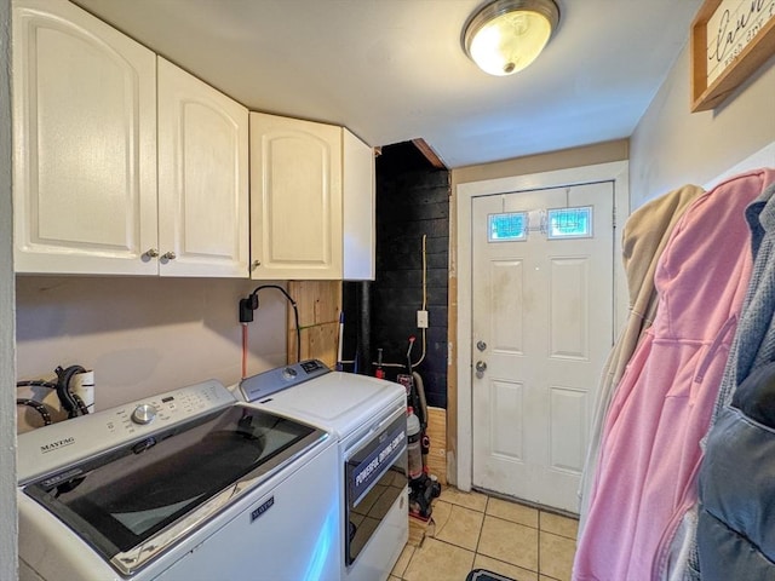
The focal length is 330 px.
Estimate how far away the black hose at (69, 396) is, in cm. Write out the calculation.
Edge pixels: (70, 366), (71, 418)
True size ~ 16.4 cm
Apparent size = sqrt((71 - 70)**2 + (418 - 366)**2) = 52 px
Depth = focal length * true size / apparent size = 330 * 16.4 / 52 = 104.1 cm
